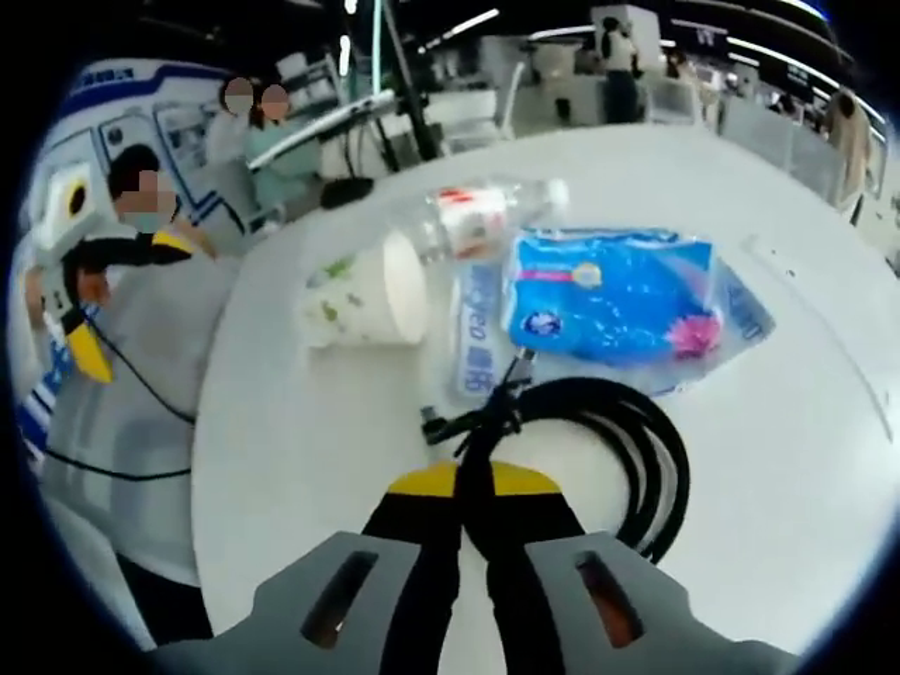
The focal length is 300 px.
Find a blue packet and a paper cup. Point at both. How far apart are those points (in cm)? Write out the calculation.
Blue packet: at (616, 298), depth ≈ 16.0 cm
Paper cup: at (367, 298), depth ≈ 16.0 cm
Gap across the image ≈ 14.4 cm
Depth gap = 16.0 − 16.0 = 0.0 cm
Distance = √(gap across the image² + depth gap²) = √(14.4² + 0.0²) = 14.4 cm
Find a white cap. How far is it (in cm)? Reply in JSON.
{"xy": [557, 189], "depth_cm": 23.1}
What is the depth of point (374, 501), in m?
0.133
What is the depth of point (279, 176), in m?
1.232
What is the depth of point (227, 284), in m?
0.338
